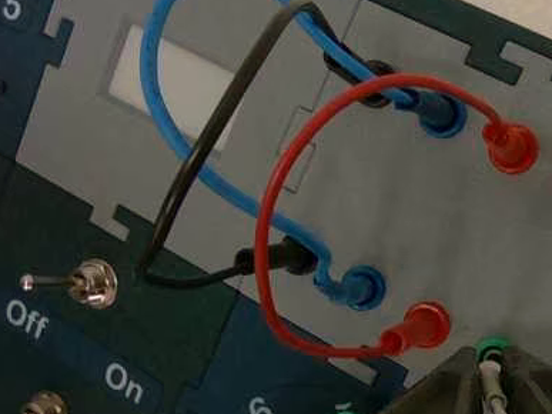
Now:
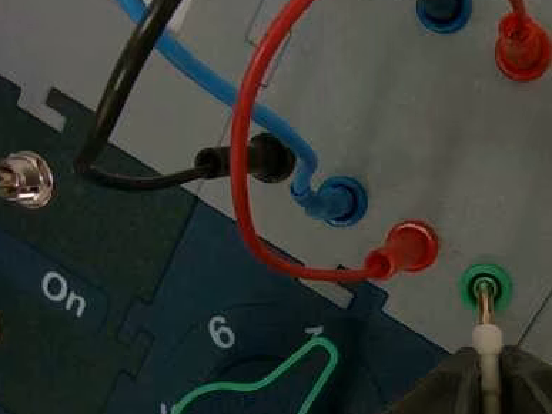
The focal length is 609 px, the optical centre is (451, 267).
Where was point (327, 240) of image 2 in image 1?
[351, 323]
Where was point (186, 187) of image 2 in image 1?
[228, 283]
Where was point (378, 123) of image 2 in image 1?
[391, 218]
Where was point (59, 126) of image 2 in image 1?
[123, 236]
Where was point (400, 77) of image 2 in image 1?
[408, 178]
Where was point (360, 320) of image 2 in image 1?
[383, 395]
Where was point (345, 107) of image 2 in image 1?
[363, 206]
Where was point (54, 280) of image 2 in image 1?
[116, 371]
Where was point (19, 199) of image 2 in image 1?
[89, 300]
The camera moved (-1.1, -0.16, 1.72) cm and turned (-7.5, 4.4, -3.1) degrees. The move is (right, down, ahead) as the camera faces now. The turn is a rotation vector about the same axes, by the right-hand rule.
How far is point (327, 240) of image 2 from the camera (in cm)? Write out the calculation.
Same point in image 1: (351, 323)
Lens distortion: small
With the camera's turn undone = (351, 323) rotated by (7.5, -4.4, 3.1) degrees = (302, 237)
Disparity in x = 302 − 327 = -25 px
Pixels from centre = 302 − 451 = -149 px
Depth = (focal length × move right − pixels from centre × move ahead) ÷ disparity = (609 × (-1.1) − (-149) × 1.72) ÷ (-25) = (-669.9 − (-256.28)) ÷ (-25) = -413.62 ÷ (-25) = 16.5 cm
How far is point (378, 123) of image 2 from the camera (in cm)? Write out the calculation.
Same point in image 1: (391, 218)
Lens distortion: small
With the camera's turn undone = (391, 218) rotated by (7.5, -4.4, 3.1) degrees = (347, 131)
Disparity in x = 347 − 378 = -31 px
Pixels from centre = 347 − 451 = -104 px
Depth = (focal length × move right − pixels from centre × move ahead) ÷ disparity = (609 × (-1.1) − (-104) × 1.72) ÷ (-31) = (-669.9 − (-178.88)) ÷ (-31) = -491.02 ÷ (-31) = 15.8 cm
